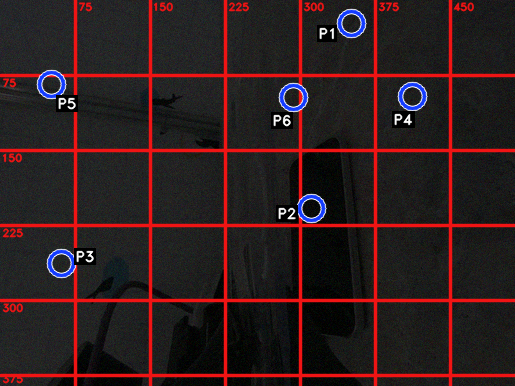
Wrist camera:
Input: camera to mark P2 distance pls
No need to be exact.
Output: 27 cm.
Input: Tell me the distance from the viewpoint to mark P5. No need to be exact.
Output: 66 cm.
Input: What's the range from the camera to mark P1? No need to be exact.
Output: 26 cm.
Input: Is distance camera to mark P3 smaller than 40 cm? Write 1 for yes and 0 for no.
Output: 0
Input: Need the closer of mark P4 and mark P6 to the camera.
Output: Mark P4.
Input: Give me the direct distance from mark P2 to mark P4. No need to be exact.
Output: 12 cm.
